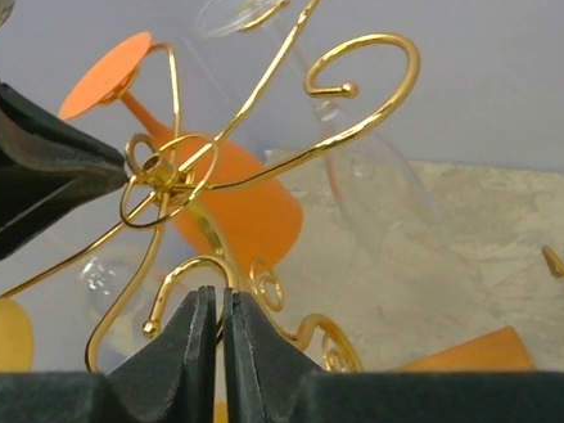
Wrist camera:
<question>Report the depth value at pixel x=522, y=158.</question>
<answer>The depth is 56.9 cm.</answer>
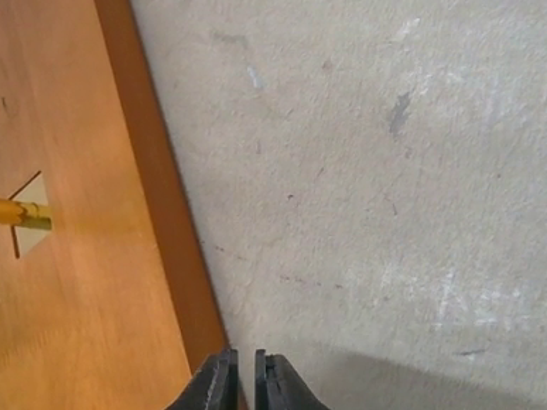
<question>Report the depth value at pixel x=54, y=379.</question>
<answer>The depth is 20.4 cm.</answer>
